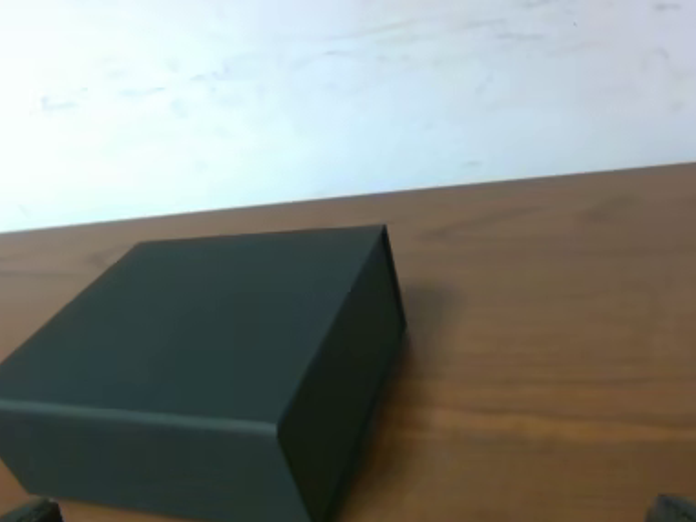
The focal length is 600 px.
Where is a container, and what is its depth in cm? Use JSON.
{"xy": [205, 365], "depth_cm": 29.8}
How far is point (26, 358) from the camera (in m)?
0.345
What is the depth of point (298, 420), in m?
0.269
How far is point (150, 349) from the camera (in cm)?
32.1
